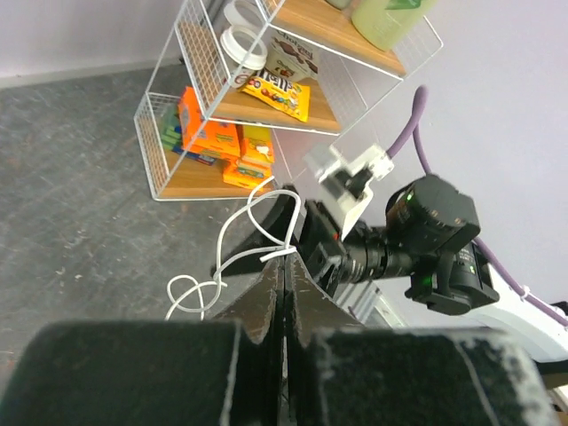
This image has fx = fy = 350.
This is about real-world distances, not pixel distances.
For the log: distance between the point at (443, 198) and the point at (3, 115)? 680 mm
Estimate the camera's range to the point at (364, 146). 758 mm
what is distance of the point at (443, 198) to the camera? 309 mm
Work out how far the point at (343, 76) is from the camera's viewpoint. 690 mm
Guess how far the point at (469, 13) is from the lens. 565 mm
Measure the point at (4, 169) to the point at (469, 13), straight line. 783 mm
